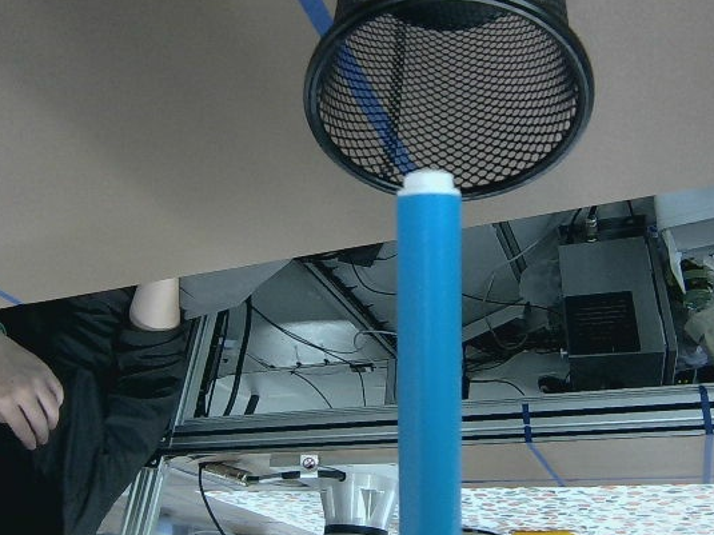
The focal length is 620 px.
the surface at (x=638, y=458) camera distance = 96.6 centimeters
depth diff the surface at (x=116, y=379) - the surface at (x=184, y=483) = -28.8 centimeters
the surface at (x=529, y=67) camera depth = 24.6 centimeters
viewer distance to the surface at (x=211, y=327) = 132.8 centimeters
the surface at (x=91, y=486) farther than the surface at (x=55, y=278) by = 50.6 centimeters
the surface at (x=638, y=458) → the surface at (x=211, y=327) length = 85.9 centimeters
